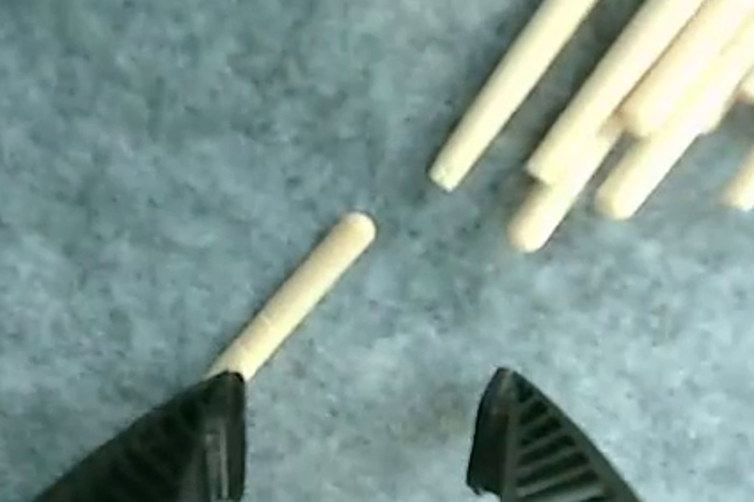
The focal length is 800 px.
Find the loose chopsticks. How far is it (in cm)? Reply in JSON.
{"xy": [657, 77], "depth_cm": 11.3}
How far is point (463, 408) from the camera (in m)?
0.132
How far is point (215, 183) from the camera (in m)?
0.120
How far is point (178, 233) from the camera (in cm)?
12.2
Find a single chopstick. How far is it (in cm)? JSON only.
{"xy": [304, 293], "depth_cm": 12.3}
